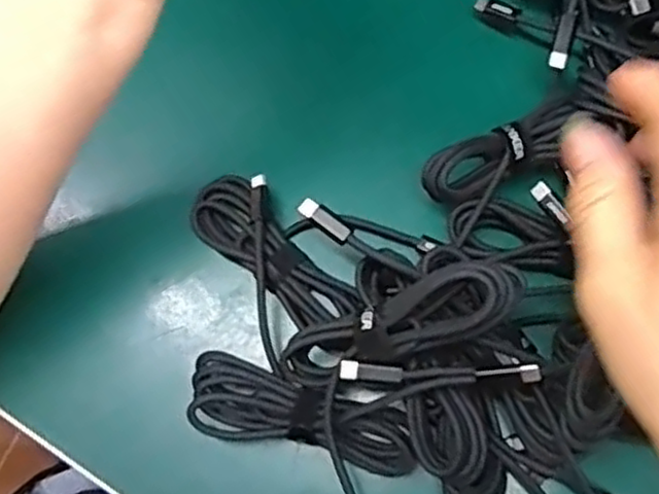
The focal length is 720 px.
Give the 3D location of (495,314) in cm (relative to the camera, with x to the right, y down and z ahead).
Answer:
(6.7, 2.7, 28.7)

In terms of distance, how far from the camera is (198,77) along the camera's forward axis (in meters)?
0.448

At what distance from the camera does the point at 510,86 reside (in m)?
0.420

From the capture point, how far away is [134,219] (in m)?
0.448

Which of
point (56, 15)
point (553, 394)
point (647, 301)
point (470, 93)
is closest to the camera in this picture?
point (647, 301)

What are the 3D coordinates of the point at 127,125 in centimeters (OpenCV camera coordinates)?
(-12.1, -7.4, 45.0)

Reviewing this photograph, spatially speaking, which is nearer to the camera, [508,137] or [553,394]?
[553,394]

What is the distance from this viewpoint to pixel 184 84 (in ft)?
1.471

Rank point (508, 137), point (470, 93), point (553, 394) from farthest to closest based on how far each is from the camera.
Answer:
point (470, 93) > point (508, 137) > point (553, 394)

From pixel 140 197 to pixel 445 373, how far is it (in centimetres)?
23.3

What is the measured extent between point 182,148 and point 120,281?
3.43 inches

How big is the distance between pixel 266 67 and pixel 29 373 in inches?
8.64

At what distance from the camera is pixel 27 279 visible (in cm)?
44.1

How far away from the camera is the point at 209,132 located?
453 mm

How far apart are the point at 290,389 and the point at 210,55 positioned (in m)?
0.219

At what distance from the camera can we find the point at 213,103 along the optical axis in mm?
451

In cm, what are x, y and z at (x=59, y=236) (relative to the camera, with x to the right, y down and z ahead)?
(-15.7, -0.7, 44.4)

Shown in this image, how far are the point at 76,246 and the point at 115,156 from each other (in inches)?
2.27

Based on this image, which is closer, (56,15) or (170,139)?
(56,15)

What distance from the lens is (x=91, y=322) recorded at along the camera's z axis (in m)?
0.435

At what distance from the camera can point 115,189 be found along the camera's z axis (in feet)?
1.471

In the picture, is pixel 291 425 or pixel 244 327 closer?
pixel 291 425

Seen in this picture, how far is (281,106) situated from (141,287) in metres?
0.137
